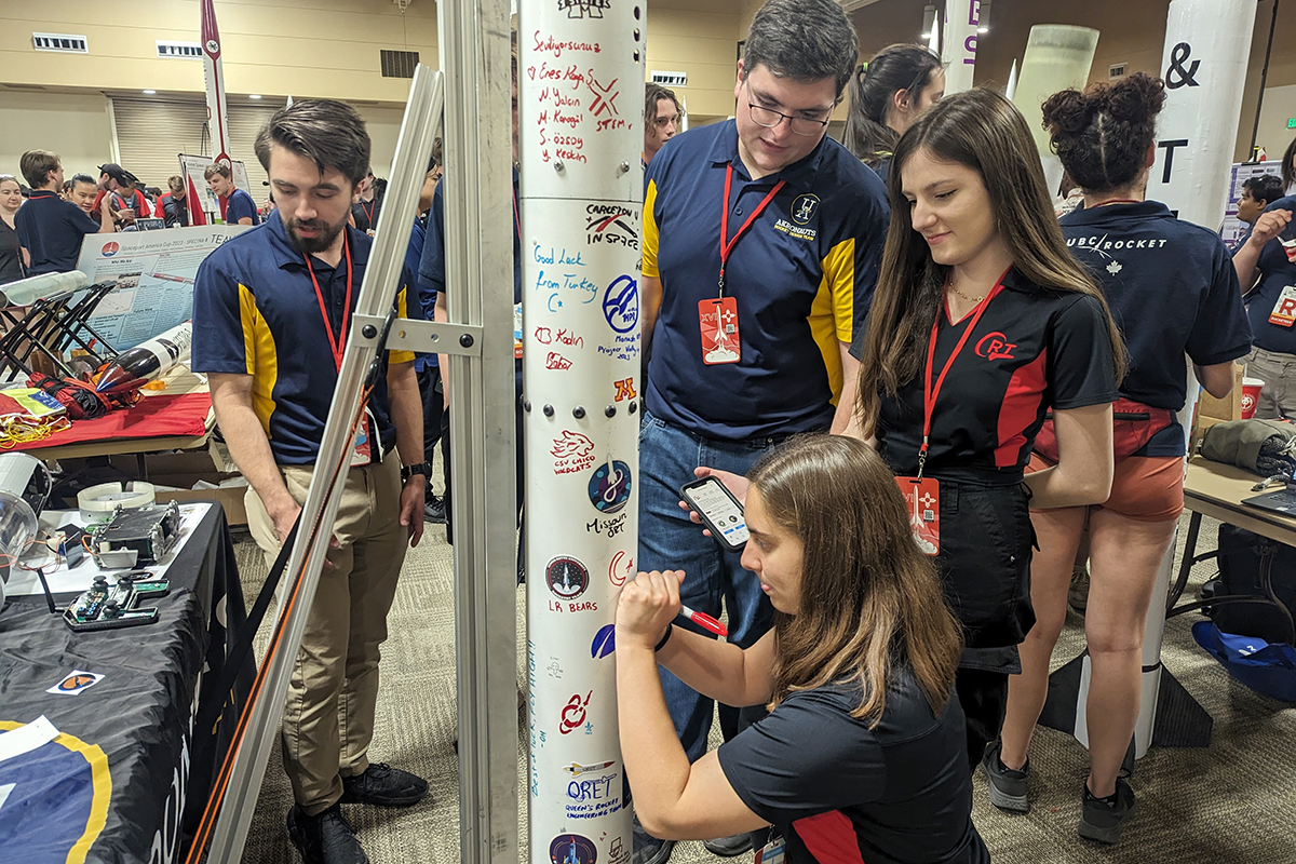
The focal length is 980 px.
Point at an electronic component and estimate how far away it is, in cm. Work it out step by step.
Position in the image: (116, 603)
Opposite edges: (64, 621), (169, 584)
Apparent size = sqrt((169 - 64)^2 + (621 - 584)^2) = 111 px
Actual size ≈ 19.6 cm
Depth = focal length * actual size / apparent size = 980 * 19.6 / 111 = 173.0 cm
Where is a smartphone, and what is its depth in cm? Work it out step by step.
Position in the image: (717, 511)
Opposite edges: (692, 481), (743, 545)
Apparent size = sqrt((743 - 692)^2 + (545 - 481)^2) = 82 px
Actual size ≈ 13.7 cm
Depth = focal length * actual size / apparent size = 980 * 13.7 / 82 = 163.7 cm
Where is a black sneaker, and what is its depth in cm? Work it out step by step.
Position in the image: (383, 786)
Opposite edges: (342, 787), (427, 786)
Apparent size = sqrt((427 - 342)^2 + (787 - 786)^2) = 85 px
Actual size ≈ 19.9 cm
Depth = focal length * actual size / apparent size = 980 * 19.9 / 85 = 229.4 cm
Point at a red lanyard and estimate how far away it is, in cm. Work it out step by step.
Position in the image: (944, 372)
Opposite edges: (918, 475), (1006, 271)
Apparent size = sqrt((1006 - 918)^2 + (475 - 271)^2) = 222 px
Actual size ≈ 37.3 cm
Depth = focal length * actual size / apparent size = 980 * 37.3 / 222 = 164.7 cm
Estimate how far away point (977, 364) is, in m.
1.587
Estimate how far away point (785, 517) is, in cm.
131.9
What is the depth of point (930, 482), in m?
1.641
